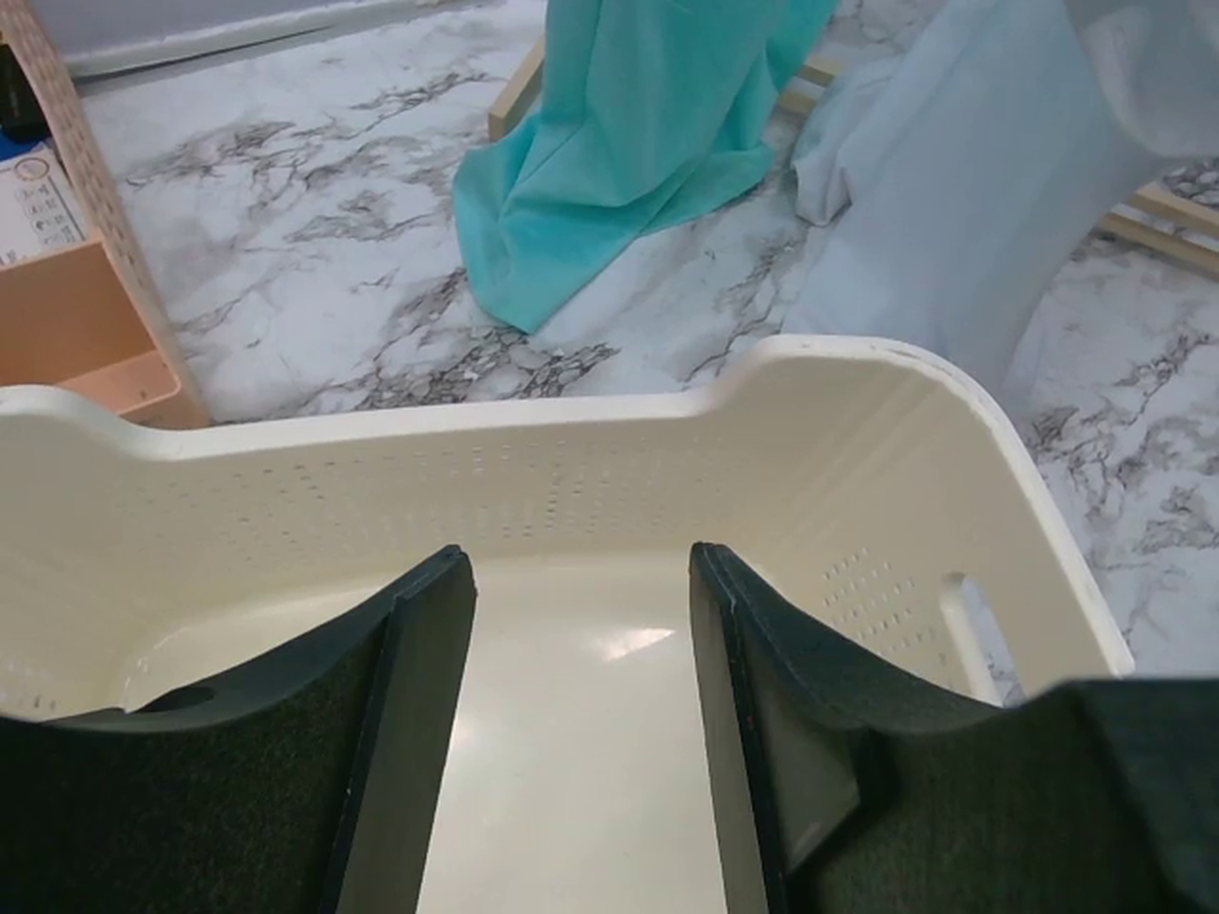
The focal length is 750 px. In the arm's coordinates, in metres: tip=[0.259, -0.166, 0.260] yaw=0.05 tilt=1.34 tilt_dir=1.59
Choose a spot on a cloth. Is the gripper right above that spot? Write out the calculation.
Cloth: pixel (640, 141)
Spot straight below the gripper: (538, 723)
Gap right in the image ≈ 0.044 m
Gap up in the image ≈ 0.311 m
Image right, in the arm's axes = (cos(yaw), sin(yaw)) = (cos(0.05), sin(0.05)) = (0.999, 0.050)
Image up, in the arm's axes = (-sin(yaw), cos(yaw)) = (-0.050, 0.999)
Move = gap right × image right + gap up × image up = 0.044 × (0.999, 0.050) + 0.311 × (-0.050, 0.999) = (0.028, 0.313) m
Goal = tip + move = (0.259, -0.166) + (0.028, 0.313) = (0.287, 0.147) m
Length of the move = √(0.028² + 0.313²) = 0.314 m
Lined up (within 0.02 m)? 0.314 ≥ 0.02, so no
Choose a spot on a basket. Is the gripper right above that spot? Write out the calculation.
Basket: pixel (852, 465)
Spot straight below the gripper: (538, 723)
Gap right in the image ≈ 0.115 m
Gap up in the image ≈ 0.080 m
Image right, in the arm's axes = (cos(yaw), sin(yaw)) = (cos(0.05), sin(0.05)) = (0.999, 0.050)
Image up, in the arm's axes = (-sin(yaw), cos(yaw)) = (-0.050, 0.999)
Move = gap right × image right + gap up × image up = 0.115 × (0.999, 0.050) + 0.080 × (-0.050, 0.999) = (0.111, 0.086) m
Goal = tip + move = (0.259, -0.166) + (0.111, 0.086) = (0.370, -0.080) m
Length of the move = √(0.111² + 0.086²) = 0.140 m
Lined up (within 0.02 m)? 0.140 ≥ 0.02, so no
